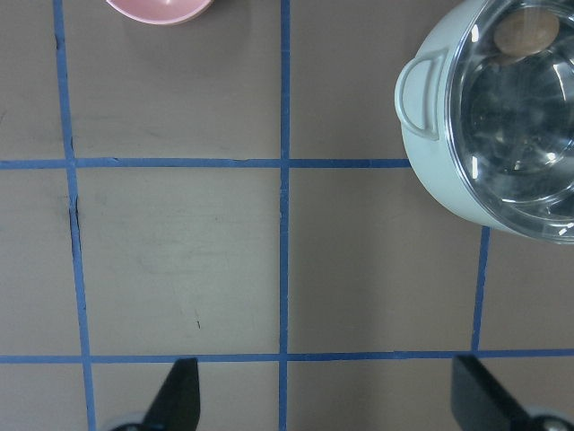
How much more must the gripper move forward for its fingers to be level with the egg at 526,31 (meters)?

0.255

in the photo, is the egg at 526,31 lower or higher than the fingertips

higher

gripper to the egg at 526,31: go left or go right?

right

